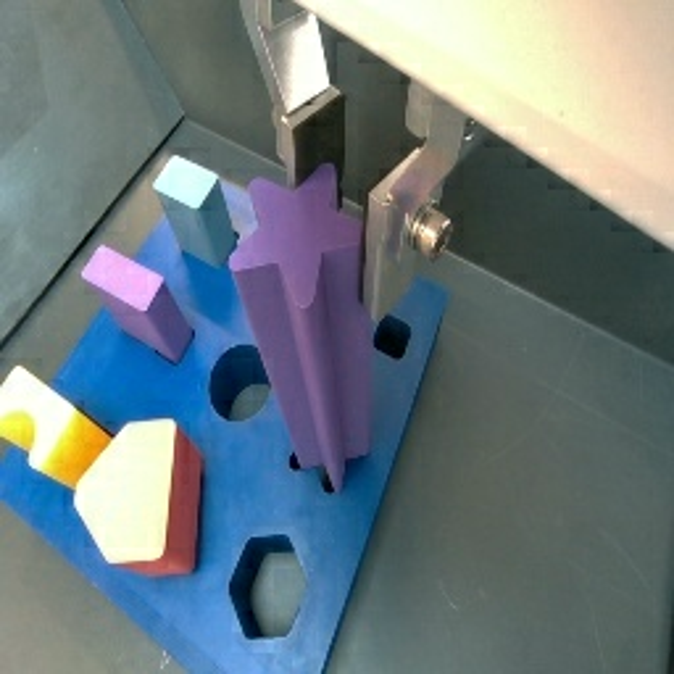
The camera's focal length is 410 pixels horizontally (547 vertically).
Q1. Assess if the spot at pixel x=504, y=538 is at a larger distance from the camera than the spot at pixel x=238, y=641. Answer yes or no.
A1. Yes.

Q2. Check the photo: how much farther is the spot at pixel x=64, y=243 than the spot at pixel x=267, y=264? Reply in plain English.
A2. The spot at pixel x=64, y=243 is farther by 25 centimetres.

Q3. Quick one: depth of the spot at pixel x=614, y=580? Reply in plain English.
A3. About 26 centimetres from the camera.

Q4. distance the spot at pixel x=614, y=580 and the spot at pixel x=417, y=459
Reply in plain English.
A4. Somewhere around 14 centimetres.

